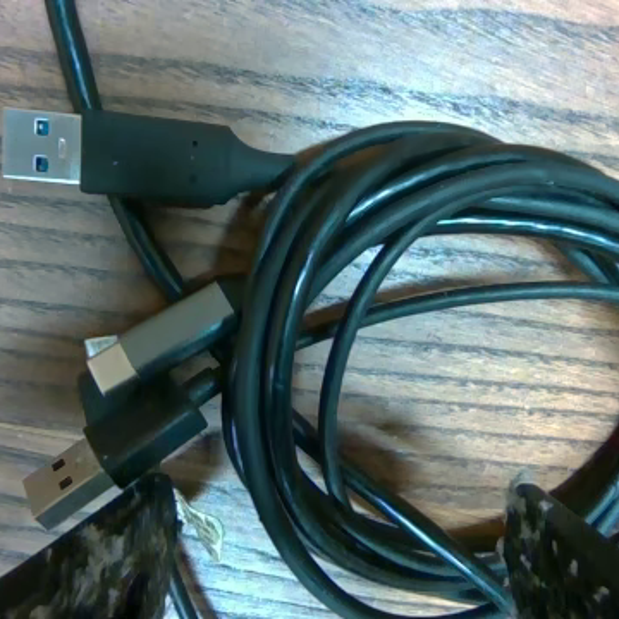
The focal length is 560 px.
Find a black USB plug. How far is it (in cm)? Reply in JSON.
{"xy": [177, 162], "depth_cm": 10.1}
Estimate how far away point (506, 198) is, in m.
0.108
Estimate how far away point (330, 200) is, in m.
0.100
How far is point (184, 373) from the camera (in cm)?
10.7
